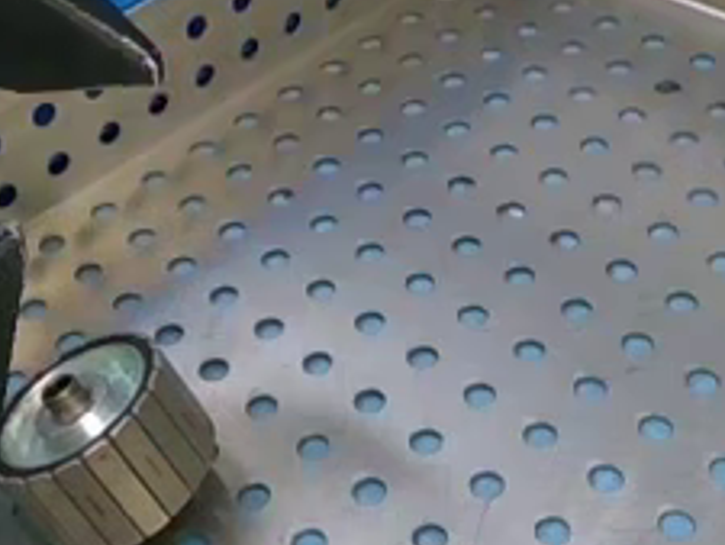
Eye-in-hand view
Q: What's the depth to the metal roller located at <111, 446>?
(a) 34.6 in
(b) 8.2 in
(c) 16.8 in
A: b
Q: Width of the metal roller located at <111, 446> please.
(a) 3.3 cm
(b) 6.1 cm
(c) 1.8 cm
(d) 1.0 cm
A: a
